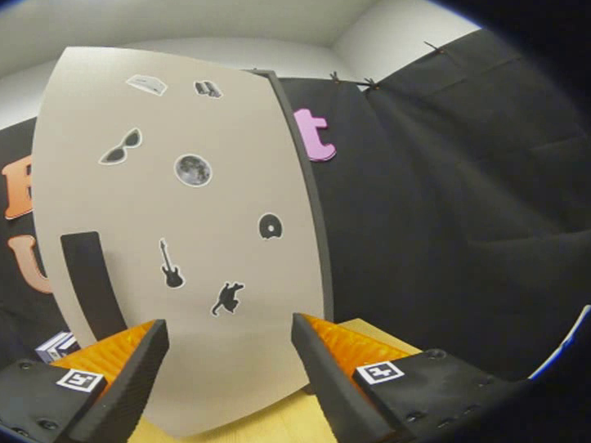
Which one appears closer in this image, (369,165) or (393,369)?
(393,369)

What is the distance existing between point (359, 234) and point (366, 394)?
2.781 ft

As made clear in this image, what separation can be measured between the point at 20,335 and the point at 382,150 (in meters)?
1.63

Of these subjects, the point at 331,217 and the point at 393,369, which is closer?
the point at 393,369

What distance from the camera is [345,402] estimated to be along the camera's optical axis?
70 mm

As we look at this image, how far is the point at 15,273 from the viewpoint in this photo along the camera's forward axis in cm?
55.5

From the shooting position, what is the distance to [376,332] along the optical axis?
0.81 m

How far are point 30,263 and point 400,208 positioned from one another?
4.538 feet

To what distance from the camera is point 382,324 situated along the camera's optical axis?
0.95 m

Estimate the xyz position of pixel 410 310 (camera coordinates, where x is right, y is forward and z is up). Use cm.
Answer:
(49.0, 96.5, -39.1)

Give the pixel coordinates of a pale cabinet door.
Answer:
(219, 351)

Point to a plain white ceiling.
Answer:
(219,8)

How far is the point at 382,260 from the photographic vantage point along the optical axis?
0.93m

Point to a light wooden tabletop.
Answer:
[260, 441]

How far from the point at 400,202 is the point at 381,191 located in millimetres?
101

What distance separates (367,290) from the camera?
3.019ft

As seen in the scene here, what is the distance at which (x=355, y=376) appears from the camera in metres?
0.08

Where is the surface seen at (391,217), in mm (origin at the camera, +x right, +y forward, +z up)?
(357, 939, 21)

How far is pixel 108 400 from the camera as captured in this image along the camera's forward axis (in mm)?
51
